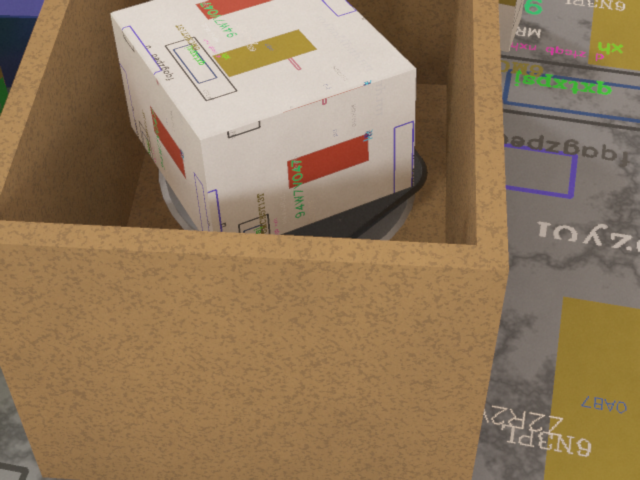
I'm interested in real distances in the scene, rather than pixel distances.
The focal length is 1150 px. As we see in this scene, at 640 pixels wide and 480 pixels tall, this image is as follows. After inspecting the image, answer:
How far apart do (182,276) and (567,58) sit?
15.89 inches

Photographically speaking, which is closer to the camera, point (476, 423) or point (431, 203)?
point (476, 423)

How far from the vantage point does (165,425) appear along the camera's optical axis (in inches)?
19.79

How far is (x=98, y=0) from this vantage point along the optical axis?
0.560 m

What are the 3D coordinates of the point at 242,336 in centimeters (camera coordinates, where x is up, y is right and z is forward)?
(-3.7, -3.0, 44.9)

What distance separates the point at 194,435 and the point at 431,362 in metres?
0.119

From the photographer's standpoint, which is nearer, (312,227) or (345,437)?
(345,437)

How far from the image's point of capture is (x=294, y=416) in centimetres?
48.9

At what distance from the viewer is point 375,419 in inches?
19.13

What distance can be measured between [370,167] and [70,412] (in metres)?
0.168

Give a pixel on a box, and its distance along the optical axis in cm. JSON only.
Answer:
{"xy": [267, 108], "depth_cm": 43.9}

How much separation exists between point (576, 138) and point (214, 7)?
286 millimetres

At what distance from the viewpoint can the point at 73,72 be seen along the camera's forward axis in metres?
0.523

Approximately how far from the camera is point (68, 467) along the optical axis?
0.537 meters

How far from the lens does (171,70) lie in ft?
1.508

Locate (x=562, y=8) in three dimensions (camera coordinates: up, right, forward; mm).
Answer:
(156, 163, 777)

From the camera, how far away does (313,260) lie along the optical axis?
411mm

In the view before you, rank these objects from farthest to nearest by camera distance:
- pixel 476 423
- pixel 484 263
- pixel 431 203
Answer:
pixel 431 203 → pixel 476 423 → pixel 484 263
